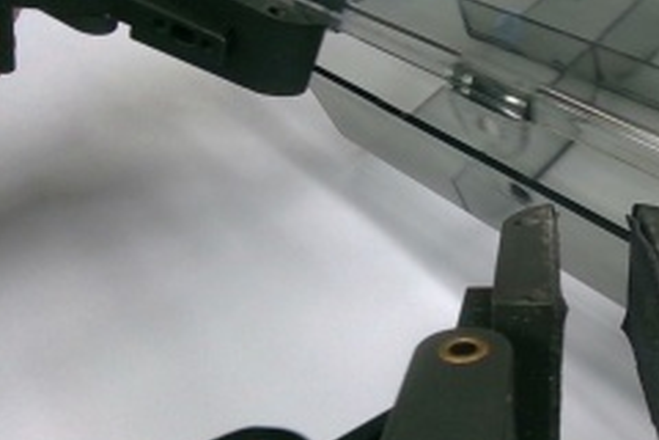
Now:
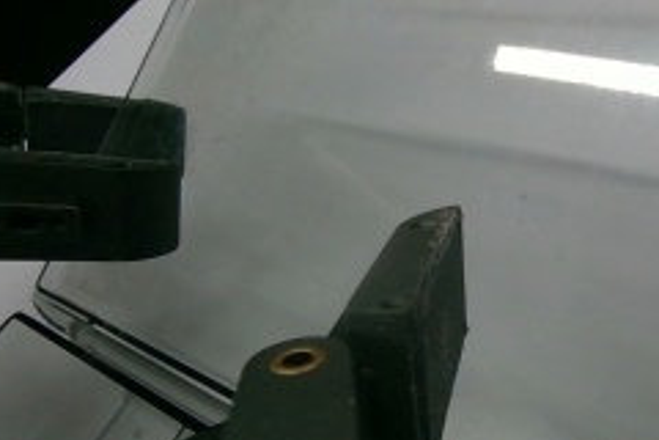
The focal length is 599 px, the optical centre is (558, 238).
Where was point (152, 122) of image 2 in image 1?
moved
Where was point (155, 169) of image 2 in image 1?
moved
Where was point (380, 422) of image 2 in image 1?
on the gripper
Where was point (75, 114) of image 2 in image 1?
moved
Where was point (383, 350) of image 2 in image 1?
on the gripper
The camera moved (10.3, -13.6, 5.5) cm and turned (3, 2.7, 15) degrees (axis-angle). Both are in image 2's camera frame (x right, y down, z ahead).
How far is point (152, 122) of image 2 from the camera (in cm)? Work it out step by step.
Match in image 1: it moved, so can't triangulate
Depth ≈ 17.2 cm
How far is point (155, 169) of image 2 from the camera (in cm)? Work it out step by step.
Match in image 1: it moved, so can't triangulate
Depth ≈ 12.5 cm
